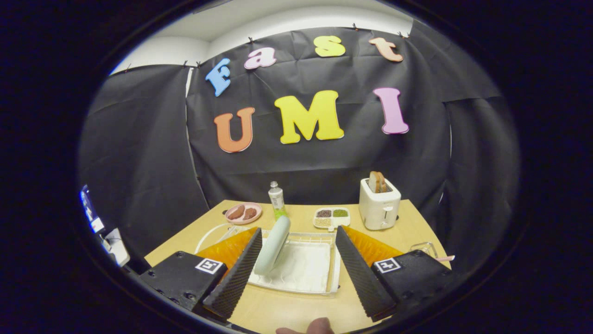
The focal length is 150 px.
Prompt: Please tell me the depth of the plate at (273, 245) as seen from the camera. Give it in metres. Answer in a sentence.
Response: The plate at (273, 245) sits about 0.29 m away.

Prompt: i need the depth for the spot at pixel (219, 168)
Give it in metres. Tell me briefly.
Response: Roughly 0.93 m.

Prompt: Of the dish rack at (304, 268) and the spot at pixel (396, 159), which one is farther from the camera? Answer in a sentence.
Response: The spot at pixel (396, 159) is further away.

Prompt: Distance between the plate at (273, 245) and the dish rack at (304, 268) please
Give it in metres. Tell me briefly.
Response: Just about 0.17 m.

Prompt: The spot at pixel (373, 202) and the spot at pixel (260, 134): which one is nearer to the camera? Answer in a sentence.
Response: The spot at pixel (373, 202) is closer.

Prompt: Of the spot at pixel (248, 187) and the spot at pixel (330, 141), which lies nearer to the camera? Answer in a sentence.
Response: That's the spot at pixel (330, 141).

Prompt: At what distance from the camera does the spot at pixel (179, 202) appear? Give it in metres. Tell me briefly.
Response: 0.72 m or so.

